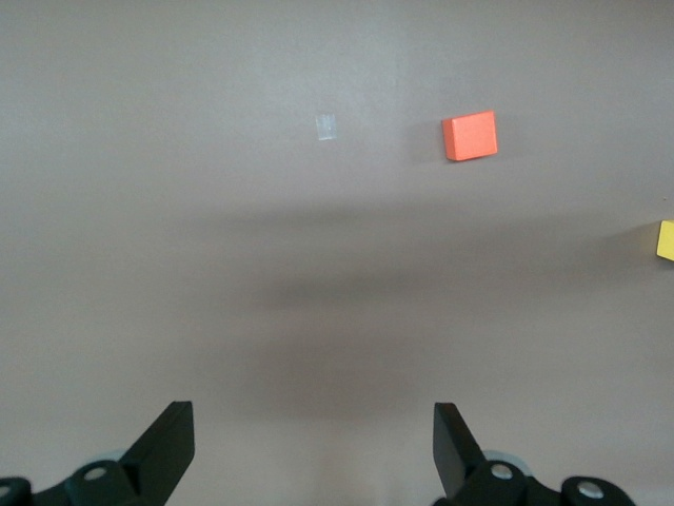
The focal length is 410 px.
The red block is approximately 2.3 in in width.
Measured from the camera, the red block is 18.9 in away.
